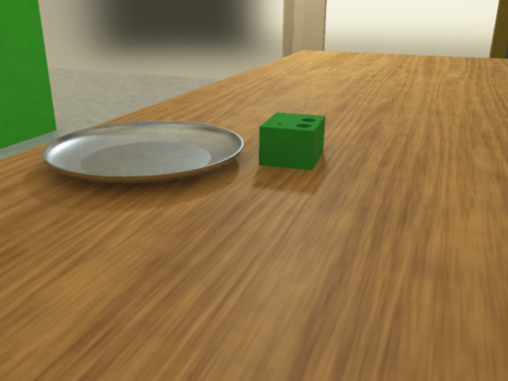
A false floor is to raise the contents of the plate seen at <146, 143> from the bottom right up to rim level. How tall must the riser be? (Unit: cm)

2.0 centimeters.

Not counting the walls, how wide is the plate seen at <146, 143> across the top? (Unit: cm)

23.8 centimeters.

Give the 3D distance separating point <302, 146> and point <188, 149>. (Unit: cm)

16.3 centimeters.

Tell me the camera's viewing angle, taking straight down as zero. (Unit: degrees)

69°.

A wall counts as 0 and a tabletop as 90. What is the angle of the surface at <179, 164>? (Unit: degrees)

90°.

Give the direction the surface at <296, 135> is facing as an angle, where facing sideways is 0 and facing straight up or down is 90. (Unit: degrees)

0°.

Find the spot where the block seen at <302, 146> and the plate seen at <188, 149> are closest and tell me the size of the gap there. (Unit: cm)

2.0 centimeters.

